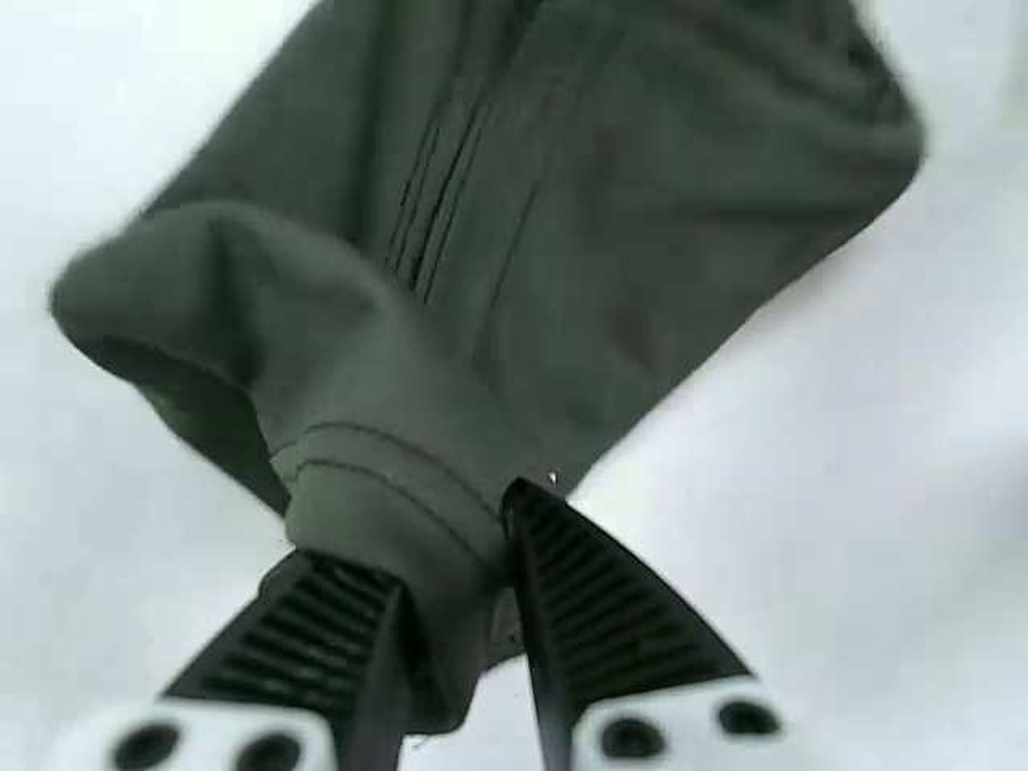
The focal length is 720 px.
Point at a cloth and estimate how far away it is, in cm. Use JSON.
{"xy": [469, 228], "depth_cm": 19.1}
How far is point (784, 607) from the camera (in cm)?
22.7
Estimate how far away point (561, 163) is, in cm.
18.9
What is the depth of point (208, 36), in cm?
18.8
